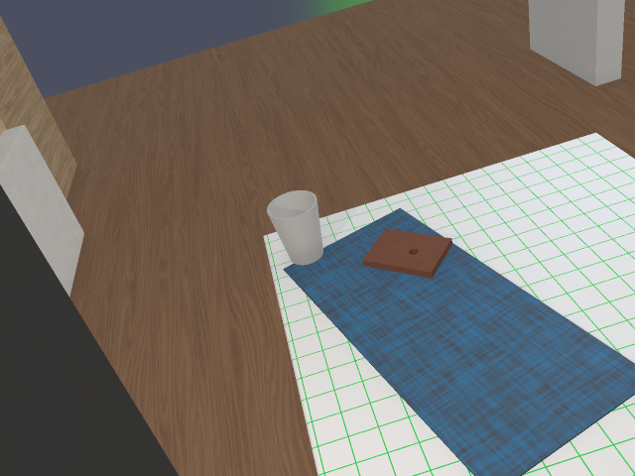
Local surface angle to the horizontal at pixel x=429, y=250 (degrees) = 0
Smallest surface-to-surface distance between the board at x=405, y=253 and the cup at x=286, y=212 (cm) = 7.0
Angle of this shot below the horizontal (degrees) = 34
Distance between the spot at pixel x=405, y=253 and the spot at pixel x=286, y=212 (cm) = 18.3
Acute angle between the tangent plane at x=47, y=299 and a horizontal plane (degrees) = 90
